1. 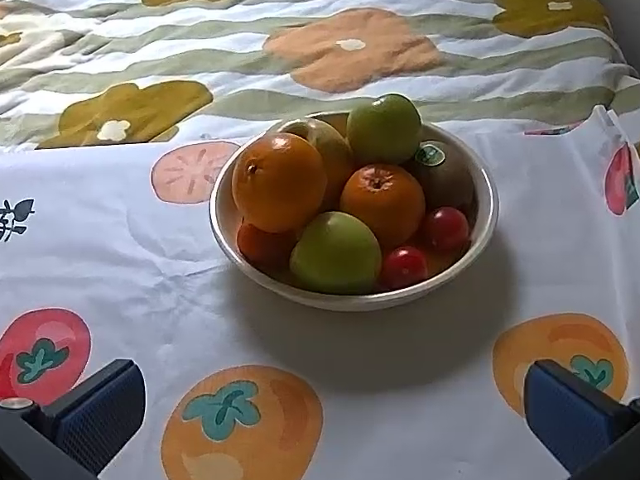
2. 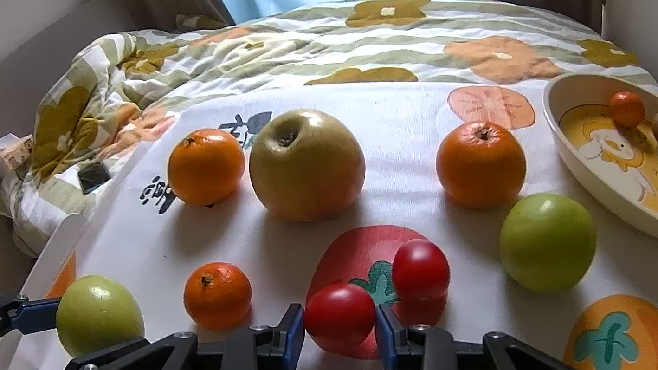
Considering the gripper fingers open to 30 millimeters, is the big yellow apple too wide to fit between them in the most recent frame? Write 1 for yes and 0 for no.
1

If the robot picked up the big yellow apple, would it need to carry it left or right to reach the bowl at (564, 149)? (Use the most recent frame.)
right

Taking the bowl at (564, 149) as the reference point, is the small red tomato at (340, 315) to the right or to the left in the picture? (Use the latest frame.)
left

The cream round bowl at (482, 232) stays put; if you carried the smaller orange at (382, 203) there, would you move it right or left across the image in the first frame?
right

